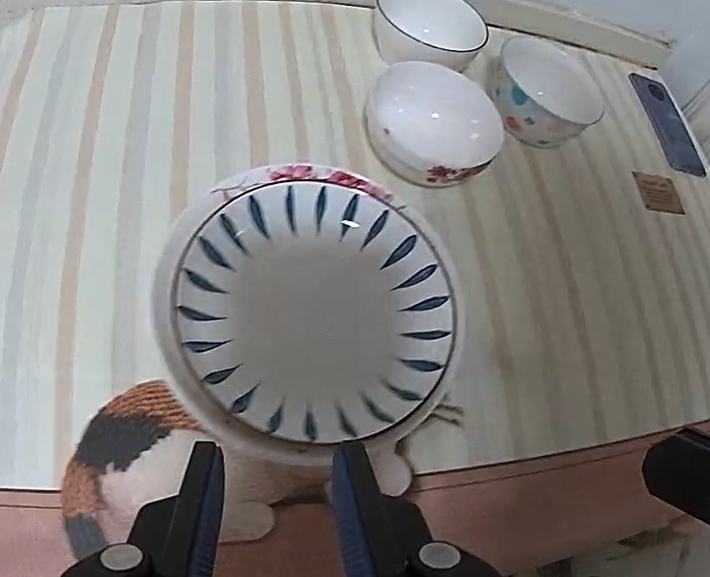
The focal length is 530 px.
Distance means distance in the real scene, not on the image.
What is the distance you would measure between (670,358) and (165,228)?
20.41 inches

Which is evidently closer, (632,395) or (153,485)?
(153,485)

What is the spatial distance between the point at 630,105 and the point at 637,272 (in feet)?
0.938

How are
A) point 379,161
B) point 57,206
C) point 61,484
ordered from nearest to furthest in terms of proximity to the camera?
point 61,484
point 57,206
point 379,161

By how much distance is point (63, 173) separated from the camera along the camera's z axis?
40.1cm

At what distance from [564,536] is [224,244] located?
1.197 ft

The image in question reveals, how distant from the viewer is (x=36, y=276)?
1.181 feet

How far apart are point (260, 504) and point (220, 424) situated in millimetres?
71

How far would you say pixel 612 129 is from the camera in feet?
2.024

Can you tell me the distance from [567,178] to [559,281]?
135 mm

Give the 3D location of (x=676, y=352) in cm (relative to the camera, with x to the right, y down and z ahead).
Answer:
(35.7, 6.4, 50.3)

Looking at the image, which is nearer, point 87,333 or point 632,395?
point 87,333

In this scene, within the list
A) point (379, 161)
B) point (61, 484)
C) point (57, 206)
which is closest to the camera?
point (61, 484)

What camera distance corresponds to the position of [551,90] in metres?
0.549

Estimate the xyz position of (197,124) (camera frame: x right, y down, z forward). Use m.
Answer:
(-0.140, -0.151, 0.453)

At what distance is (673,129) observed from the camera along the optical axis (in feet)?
2.165

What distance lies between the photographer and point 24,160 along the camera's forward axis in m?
0.396

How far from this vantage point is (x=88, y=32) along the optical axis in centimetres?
47.2

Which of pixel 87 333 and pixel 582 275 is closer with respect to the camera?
pixel 87 333

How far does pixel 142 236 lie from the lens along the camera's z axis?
397mm

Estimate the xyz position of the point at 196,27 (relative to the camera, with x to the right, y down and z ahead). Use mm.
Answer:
(-161, -286, 505)

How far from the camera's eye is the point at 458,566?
6.5cm

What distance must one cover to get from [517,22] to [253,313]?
541 millimetres
